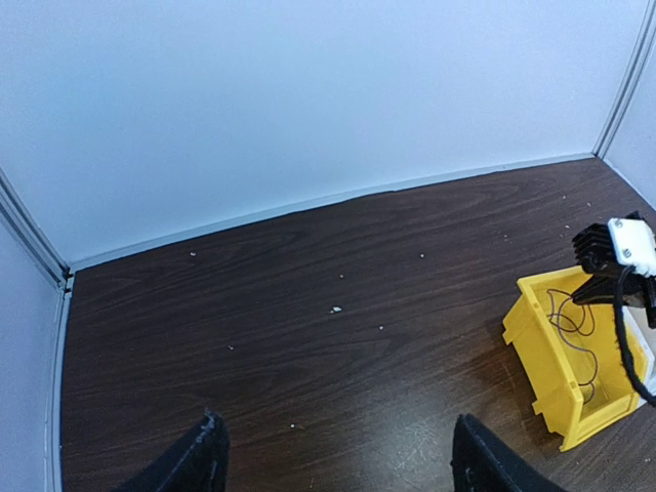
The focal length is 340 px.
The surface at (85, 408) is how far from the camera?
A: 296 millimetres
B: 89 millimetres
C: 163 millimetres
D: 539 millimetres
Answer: A
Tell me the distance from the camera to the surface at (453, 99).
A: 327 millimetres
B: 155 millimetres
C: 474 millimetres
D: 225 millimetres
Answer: C
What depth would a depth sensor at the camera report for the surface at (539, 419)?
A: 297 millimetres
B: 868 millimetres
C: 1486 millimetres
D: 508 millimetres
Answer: A
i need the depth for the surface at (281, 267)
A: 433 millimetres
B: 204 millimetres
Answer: A
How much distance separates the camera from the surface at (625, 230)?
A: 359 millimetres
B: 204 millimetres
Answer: B
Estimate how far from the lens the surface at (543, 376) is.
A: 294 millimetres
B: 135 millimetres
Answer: A
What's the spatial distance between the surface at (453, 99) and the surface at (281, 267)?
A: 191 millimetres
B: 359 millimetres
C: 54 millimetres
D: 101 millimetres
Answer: B
